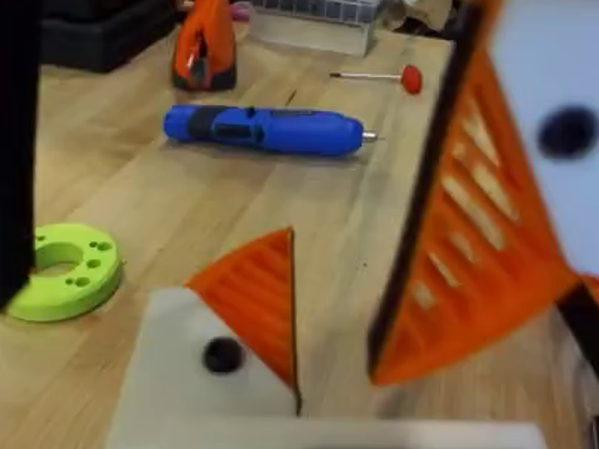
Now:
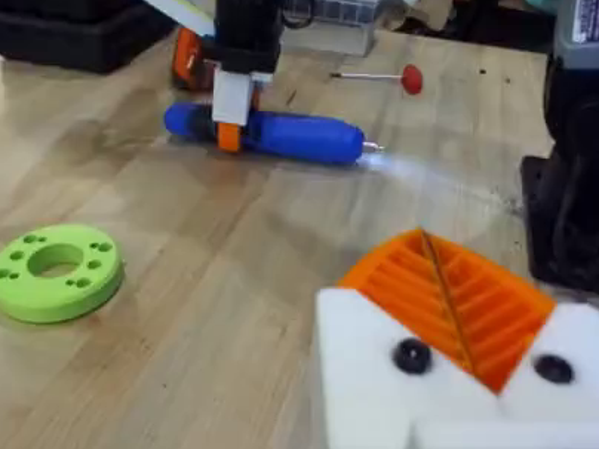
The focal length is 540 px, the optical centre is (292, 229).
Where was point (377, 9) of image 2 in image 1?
[376, 9]
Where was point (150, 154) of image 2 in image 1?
[150, 154]
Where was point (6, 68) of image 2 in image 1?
hidden
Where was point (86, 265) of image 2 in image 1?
[86, 265]
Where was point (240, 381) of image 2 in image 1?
hidden
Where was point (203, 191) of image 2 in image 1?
[203, 191]
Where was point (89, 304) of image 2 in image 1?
[89, 303]
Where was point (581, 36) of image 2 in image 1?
moved
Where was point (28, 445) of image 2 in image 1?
[28, 443]
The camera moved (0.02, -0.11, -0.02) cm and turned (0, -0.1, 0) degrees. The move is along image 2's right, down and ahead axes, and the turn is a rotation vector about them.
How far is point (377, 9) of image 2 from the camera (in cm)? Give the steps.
Match in image 1: (376, 9)
Lens distortion: small
With the camera's turn undone = (376, 9) rotated by (0, 0.1, 0) degrees = (377, 9)
Disparity in x = 377 - 377 = 0 px, too small to triangulate
Estimated depth: about 78.1 cm
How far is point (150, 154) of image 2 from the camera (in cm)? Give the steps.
Match in image 1: (150, 154)
Lens distortion: small
With the camera's turn undone = (150, 154) rotated by (0, 0.1, 0) degrees = (151, 154)
Disparity in x = 151 - 150 = 1 px, too small to triangulate
Estimated depth: about 55.1 cm
